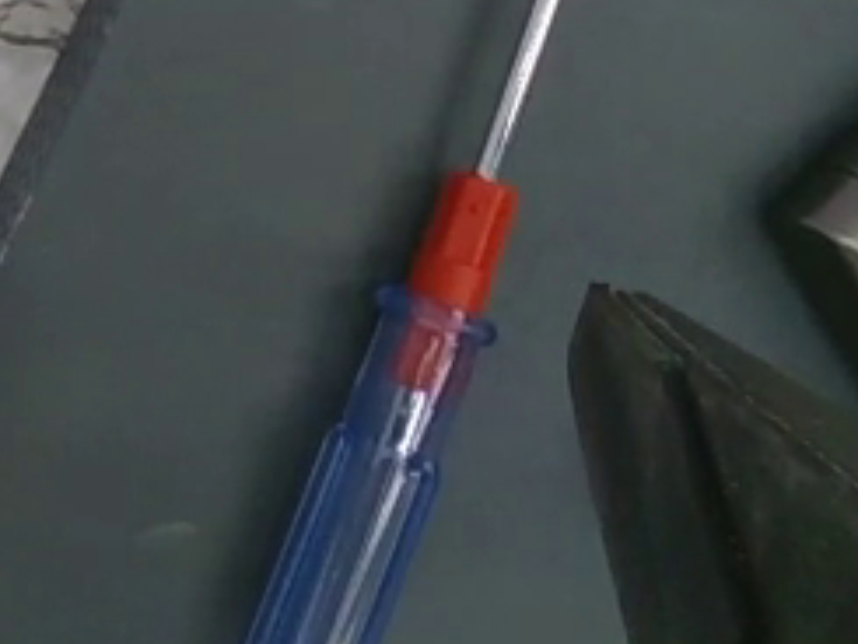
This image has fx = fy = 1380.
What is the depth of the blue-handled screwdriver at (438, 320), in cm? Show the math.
Physical size ≈ 2.3 cm
Edges: (380, 298), (488, 340)
Apparent size = √((488 - 380)² + (340 - 298)²) = 116 px
Distance from the camera = focal length × physical size / apparent size = 1380 × 2.3 / 116 = 27.4 cm
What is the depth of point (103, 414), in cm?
25.3
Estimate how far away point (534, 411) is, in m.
0.280
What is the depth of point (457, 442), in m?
0.275
